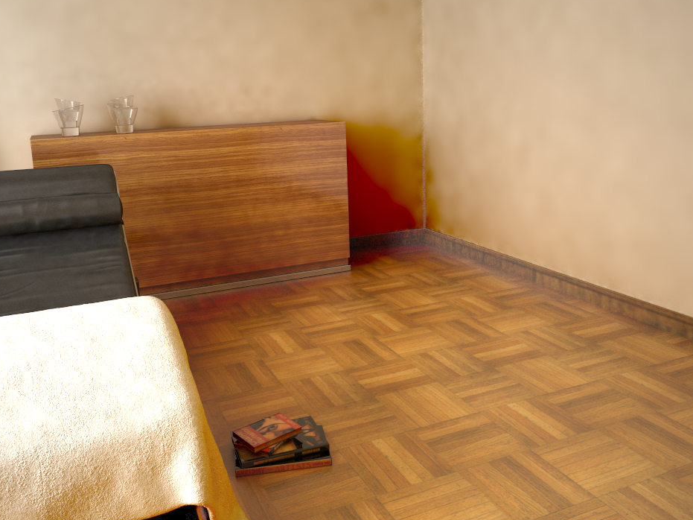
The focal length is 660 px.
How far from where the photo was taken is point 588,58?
10.1 feet

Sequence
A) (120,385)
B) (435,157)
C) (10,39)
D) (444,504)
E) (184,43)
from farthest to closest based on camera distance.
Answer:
(435,157) > (184,43) > (10,39) > (444,504) > (120,385)

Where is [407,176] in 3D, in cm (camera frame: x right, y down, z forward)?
(42, -57, 452)

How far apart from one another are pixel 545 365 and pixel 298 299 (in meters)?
1.37

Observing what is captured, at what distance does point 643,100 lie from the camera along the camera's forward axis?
2.83 meters

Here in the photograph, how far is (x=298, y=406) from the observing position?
92.3 inches

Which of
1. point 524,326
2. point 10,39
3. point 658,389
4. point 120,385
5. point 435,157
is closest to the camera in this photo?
point 120,385

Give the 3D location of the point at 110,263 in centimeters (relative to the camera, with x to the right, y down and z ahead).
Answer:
(-92, 1, 255)

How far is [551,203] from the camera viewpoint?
11.3 feet

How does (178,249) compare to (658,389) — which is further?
(178,249)

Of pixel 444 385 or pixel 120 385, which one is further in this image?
pixel 444 385

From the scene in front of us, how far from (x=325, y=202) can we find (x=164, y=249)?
951 millimetres

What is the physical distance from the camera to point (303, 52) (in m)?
4.02

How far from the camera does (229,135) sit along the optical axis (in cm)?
350

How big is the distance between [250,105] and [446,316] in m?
1.78

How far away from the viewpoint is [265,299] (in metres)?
3.52

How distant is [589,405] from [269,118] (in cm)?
256

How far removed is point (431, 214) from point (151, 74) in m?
2.06

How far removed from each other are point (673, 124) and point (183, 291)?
252cm

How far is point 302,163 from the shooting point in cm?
371

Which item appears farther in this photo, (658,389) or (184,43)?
(184,43)

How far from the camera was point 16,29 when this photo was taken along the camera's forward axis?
11.0 feet

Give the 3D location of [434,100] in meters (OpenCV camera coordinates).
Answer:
(0.59, -1.06, 4.32)
